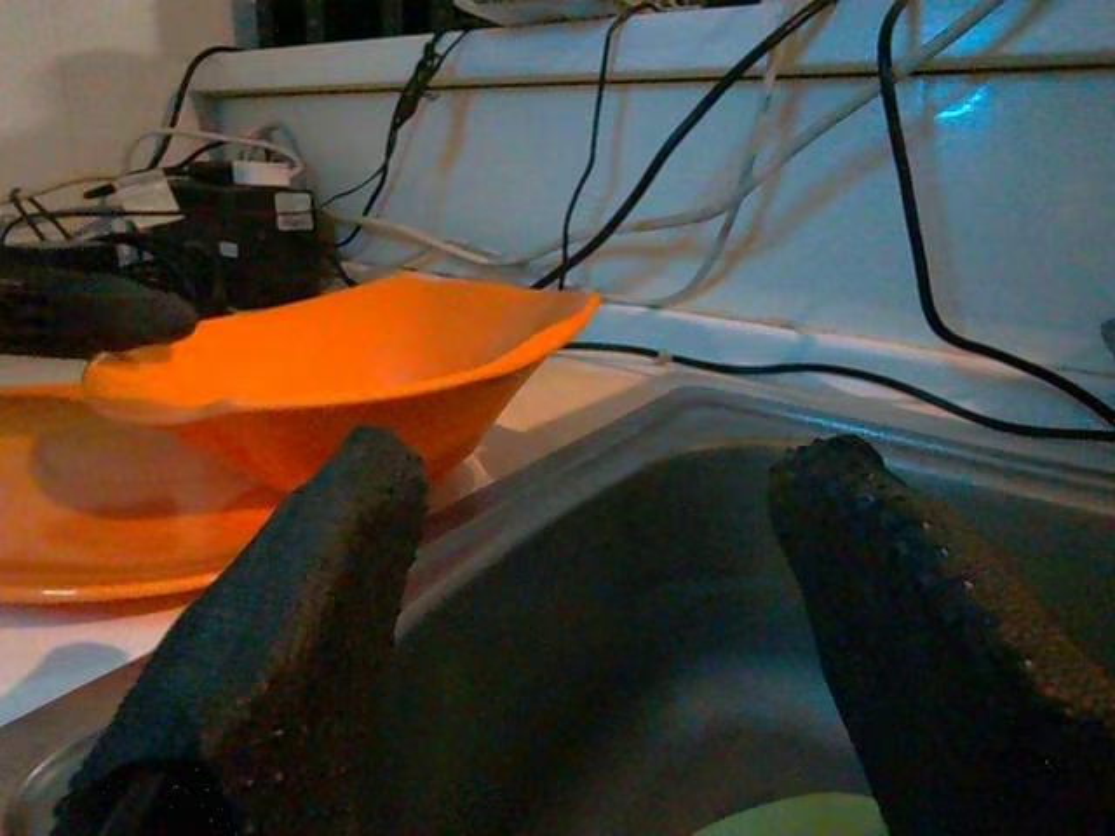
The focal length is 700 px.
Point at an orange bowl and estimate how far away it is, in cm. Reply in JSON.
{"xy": [415, 356], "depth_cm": 35.8}
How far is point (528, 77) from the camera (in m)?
0.544
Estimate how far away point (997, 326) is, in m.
0.428
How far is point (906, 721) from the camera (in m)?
0.072
